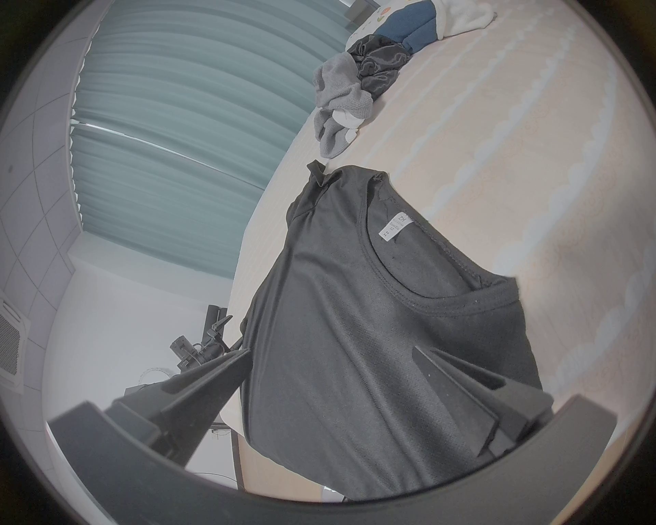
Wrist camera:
Q1. Seen from the camera, which is farther off, the spot at pixel column 204, row 259 or the spot at pixel column 235, row 357?
A1. spot at pixel column 204, row 259

Q2. How far into the scene is the spot at pixel column 202, row 139, counting from the camera (mm)? No need to be exact.
A2. 1088

Q3. Which of these is closer to the viewer: the spot at pixel column 461, row 264 or the spot at pixel column 176, row 189?
A3. spot at pixel column 461, row 264

Q4. What distance separates the spot at pixel column 470, row 160 from the camera (mm)? No need to be exact.
A4. 114

Q5. Give me the depth of the spot at pixel column 389, row 241. Answer in mm. No need to be exact.
A5. 166

